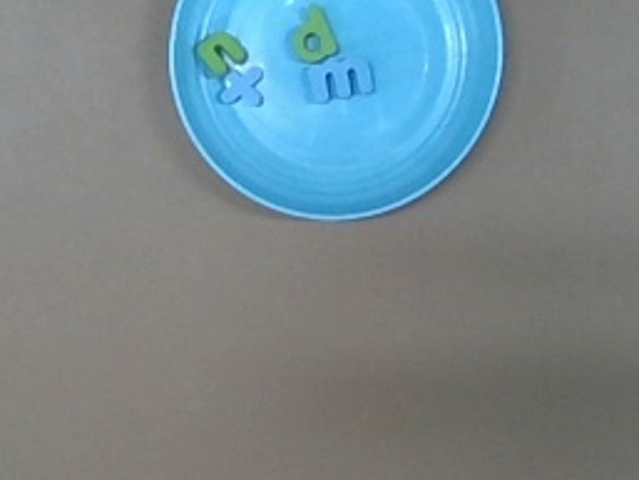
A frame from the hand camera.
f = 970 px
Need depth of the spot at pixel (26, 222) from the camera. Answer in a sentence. From where the picture was taken, the spot at pixel (26, 222) is about 0.608 metres away.
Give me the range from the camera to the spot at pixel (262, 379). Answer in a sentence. The estimated depth of the spot at pixel (262, 379) from the camera is 0.627 metres.
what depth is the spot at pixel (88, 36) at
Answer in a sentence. The camera sees the spot at pixel (88, 36) at a depth of 0.599 metres.
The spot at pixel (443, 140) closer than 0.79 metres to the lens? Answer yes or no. yes
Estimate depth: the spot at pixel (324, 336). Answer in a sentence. The spot at pixel (324, 336) has a depth from the camera of 0.627 metres.
